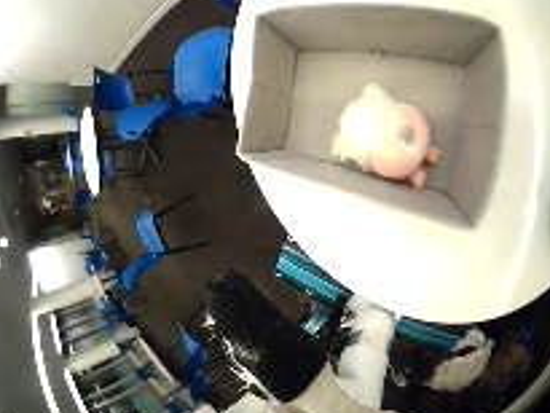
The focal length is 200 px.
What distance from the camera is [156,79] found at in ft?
5.767

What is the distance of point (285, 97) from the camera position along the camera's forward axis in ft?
1.137

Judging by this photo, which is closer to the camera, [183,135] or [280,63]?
[280,63]

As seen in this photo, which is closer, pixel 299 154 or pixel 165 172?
pixel 299 154

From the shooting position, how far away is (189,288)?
252.9cm

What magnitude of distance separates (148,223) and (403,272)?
1879 millimetres

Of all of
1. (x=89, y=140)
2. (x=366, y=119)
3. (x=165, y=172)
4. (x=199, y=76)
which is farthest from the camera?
(x=165, y=172)

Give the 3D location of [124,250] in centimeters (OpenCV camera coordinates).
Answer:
(-332.1, 114.7, 384.2)

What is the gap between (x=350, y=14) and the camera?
0.176 m

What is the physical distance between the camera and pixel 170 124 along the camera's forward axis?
1862 mm

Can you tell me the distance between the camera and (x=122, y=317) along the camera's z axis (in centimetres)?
462.3

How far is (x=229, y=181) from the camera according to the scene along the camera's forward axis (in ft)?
5.416

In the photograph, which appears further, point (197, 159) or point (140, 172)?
point (140, 172)

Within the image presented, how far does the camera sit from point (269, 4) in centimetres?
32.2

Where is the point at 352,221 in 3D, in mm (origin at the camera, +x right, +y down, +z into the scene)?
(156, 33, 402)

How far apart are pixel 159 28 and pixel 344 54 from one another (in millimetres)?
2708

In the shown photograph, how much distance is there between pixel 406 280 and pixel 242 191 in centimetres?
137.4

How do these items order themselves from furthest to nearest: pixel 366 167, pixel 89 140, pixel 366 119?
pixel 89 140
pixel 366 167
pixel 366 119

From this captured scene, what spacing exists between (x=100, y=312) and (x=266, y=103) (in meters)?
8.466

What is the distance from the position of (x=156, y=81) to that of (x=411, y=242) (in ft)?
8.534

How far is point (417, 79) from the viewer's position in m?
0.253

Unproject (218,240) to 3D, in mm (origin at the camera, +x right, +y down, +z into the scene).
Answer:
(-537, 337, 1924)

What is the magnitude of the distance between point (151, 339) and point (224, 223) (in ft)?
20.296
